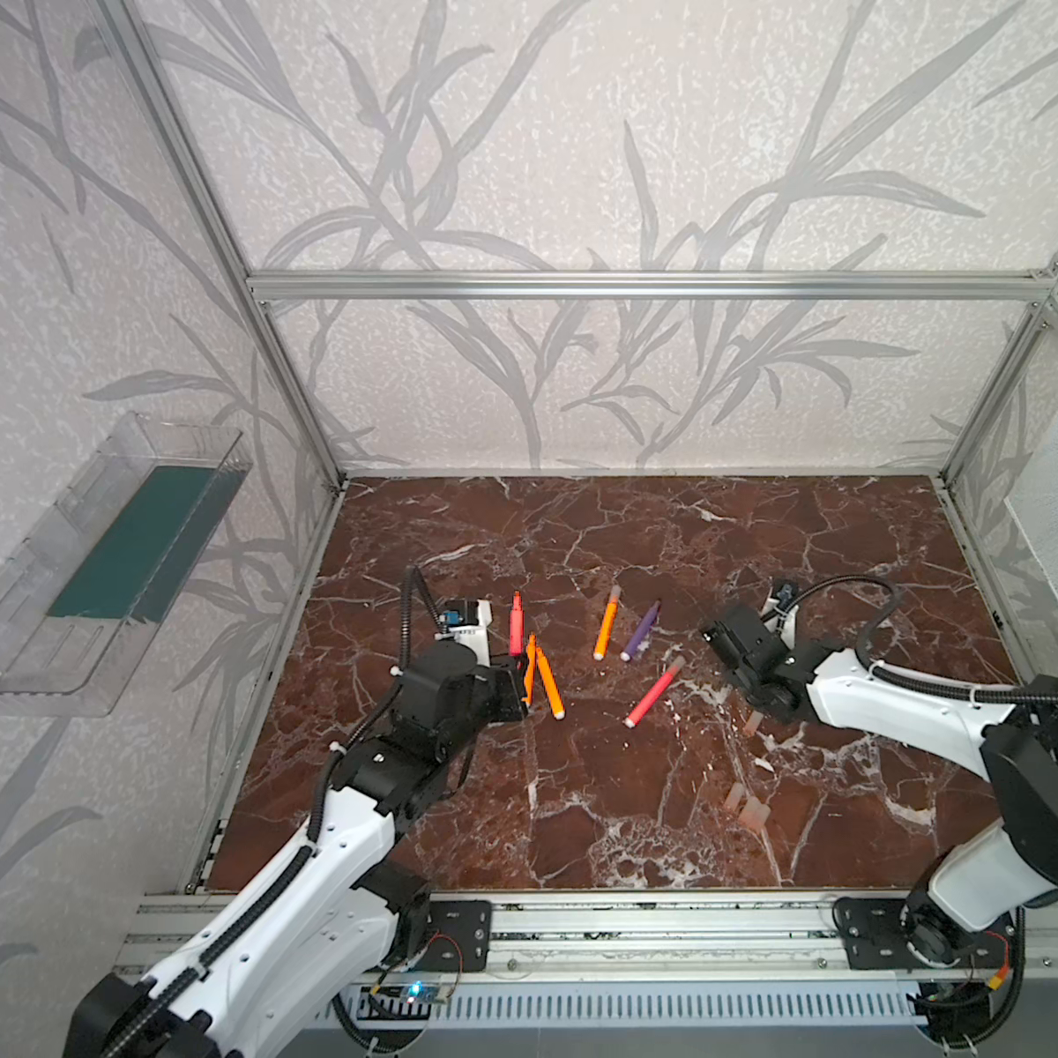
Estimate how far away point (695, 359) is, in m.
1.10
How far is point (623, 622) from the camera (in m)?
1.03
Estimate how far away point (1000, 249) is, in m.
0.95
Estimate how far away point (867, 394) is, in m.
1.16
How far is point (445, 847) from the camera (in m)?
0.82
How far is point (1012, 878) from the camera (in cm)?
54.5
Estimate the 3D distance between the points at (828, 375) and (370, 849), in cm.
97.6
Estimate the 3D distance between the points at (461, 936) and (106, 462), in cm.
67.0
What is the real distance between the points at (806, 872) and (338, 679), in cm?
69.9
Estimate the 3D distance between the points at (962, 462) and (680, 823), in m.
0.87
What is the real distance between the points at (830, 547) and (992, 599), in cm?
27.7
